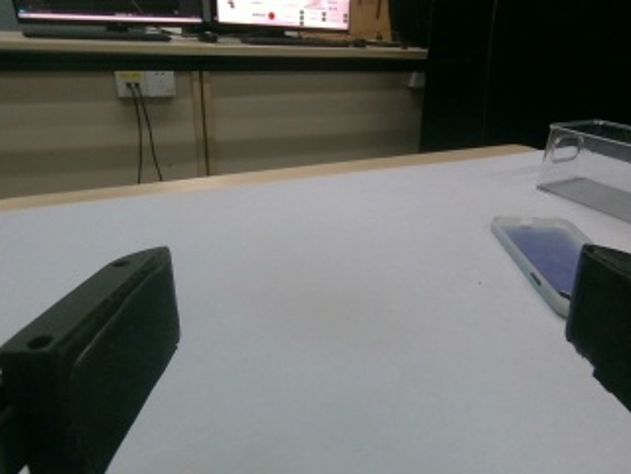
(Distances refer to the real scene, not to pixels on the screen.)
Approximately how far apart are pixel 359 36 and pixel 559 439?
2044 millimetres

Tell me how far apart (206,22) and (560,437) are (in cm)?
179.3

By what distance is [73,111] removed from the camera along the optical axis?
50.28 inches

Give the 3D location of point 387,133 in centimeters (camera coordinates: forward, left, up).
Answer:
(189.9, -32.2, 46.1)

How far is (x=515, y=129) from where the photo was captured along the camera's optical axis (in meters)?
1.370

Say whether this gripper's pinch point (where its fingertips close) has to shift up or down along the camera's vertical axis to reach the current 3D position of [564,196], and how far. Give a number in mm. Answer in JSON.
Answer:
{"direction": "up", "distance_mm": 52}

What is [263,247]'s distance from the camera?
1.109 feet

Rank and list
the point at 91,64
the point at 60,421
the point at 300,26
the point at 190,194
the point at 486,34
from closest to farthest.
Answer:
the point at 60,421 → the point at 190,194 → the point at 91,64 → the point at 486,34 → the point at 300,26

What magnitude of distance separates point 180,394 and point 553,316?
0.754 ft

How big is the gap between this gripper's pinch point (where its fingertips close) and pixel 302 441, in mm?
112

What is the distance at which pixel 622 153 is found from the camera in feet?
1.310

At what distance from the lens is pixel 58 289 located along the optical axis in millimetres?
279

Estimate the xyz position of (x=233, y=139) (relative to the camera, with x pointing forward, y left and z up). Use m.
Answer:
(1.565, 0.296, 0.354)

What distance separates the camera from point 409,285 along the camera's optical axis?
0.299 meters

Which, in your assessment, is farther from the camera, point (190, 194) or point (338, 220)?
point (190, 194)

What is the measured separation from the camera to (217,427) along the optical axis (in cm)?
19.2

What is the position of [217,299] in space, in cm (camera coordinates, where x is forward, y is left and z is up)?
(27.6, 6.2, -4.0)

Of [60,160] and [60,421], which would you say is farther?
[60,160]

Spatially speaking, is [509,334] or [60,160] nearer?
[509,334]

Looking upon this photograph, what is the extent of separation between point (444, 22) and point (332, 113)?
544mm

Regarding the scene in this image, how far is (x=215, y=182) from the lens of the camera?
529mm

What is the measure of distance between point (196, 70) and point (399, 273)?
1236mm

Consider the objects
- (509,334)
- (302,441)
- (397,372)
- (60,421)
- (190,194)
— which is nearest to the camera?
(60,421)

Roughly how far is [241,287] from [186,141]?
130.6 cm

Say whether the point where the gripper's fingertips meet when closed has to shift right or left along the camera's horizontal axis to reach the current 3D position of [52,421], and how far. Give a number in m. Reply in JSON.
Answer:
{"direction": "left", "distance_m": 0.050}

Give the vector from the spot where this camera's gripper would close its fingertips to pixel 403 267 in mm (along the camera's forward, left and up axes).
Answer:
(206, -52, -15)

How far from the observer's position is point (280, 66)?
52.92 inches
